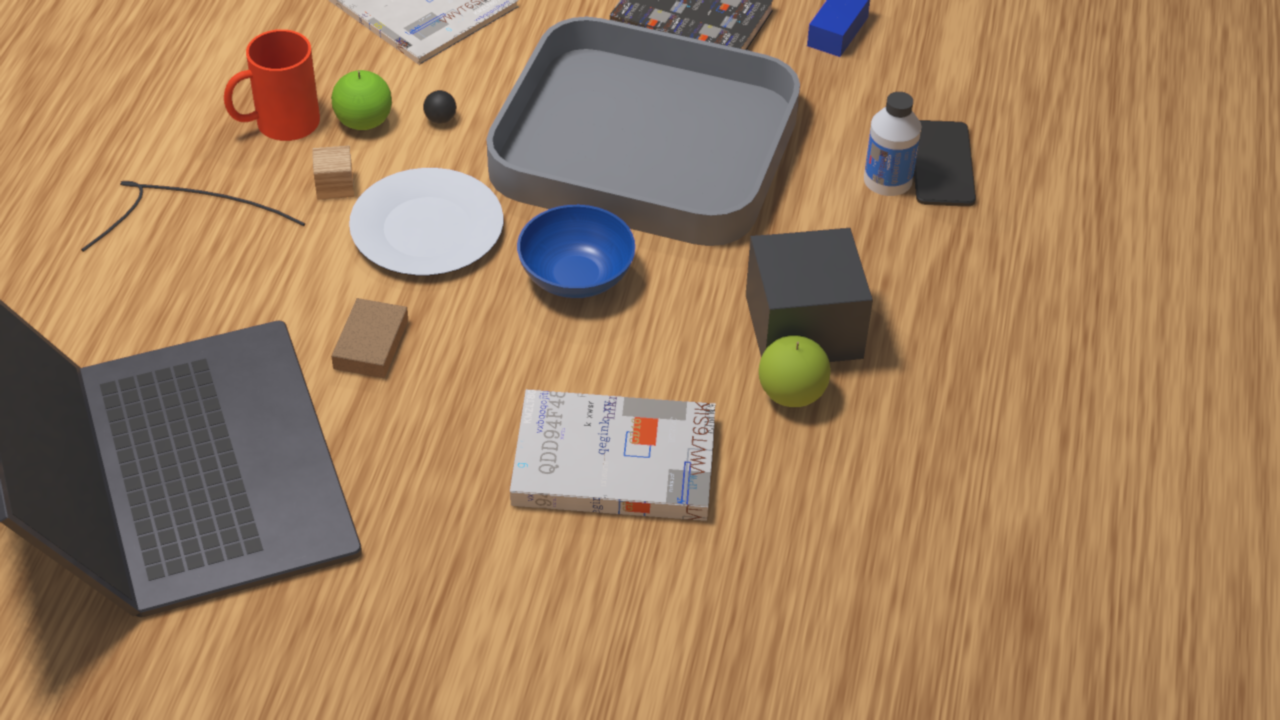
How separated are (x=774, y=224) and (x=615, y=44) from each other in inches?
13.59

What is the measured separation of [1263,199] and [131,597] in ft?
4.39

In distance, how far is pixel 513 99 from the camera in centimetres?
234.1

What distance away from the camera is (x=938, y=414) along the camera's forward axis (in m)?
2.09

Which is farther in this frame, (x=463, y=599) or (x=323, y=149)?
(x=323, y=149)

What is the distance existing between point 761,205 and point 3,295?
842 millimetres

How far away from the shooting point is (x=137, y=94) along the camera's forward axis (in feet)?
7.87

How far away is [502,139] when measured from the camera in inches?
92.03

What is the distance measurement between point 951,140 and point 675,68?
0.35m

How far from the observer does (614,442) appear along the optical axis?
2.02 meters

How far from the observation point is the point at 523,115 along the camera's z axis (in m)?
2.38

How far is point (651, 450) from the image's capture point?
6.625 feet

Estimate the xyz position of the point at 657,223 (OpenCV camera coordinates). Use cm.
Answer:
(2.0, -15.2, 224.4)

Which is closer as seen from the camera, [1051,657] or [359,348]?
[1051,657]

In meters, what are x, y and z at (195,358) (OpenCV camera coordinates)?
(-0.465, -0.002, 2.103)

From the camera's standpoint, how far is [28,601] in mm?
1908

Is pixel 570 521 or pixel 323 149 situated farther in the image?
pixel 323 149
